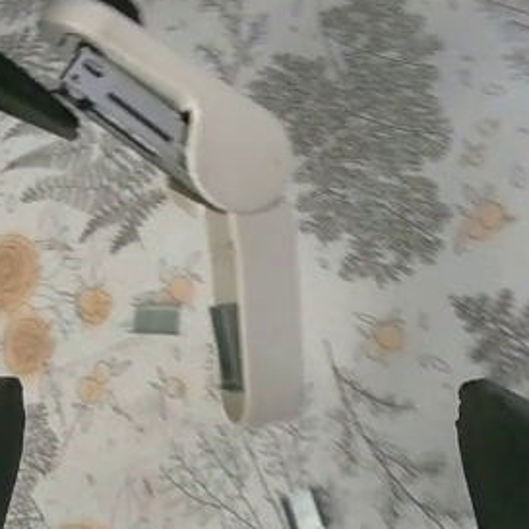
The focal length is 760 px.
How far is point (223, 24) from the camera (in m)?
0.358
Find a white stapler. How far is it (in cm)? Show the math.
Pixel: (221, 150)
Opposite edges: (121, 13), (303, 364)
Size in the image = √((303 − 121)² + (364 − 13)²) = 395 px
Real size ≈ 9.1 cm
Distance from the camera = focal length × real size ÷ size in the image = 760 × 9.1 ÷ 395 = 17.5 cm
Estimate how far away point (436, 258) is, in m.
0.293
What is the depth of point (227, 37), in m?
0.355
